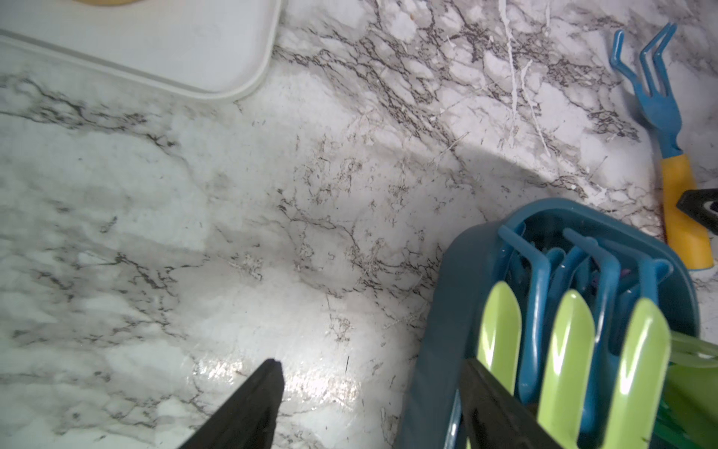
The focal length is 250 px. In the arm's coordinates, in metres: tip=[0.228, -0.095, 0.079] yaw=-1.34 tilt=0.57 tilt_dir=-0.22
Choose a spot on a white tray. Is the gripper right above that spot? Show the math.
White tray: at (190, 47)
Where the gripper would land: (337, 315)
Offset right in the image ≈ -0.086 m
Offset up in the image ≈ 0.153 m
Image right, in the arm's axes = (cos(yaw), sin(yaw)) = (cos(-1.34), sin(-1.34)) = (0.229, -0.973)
Image up, in the arm's axes = (-sin(yaw), cos(yaw)) = (0.973, 0.229)
Move = offset right × image right + offset up × image up = -0.086 × (0.229, -0.973) + 0.153 × (0.973, 0.229) = (0.129, 0.119) m
Goal = tip + move = (0.228, -0.095) + (0.129, 0.119) = (0.357, 0.024) m
Length of the move = √(0.129² + 0.119²) = 0.176 m
Lined up (within 0.02 m)? 0.176 ≥ 0.02, so no
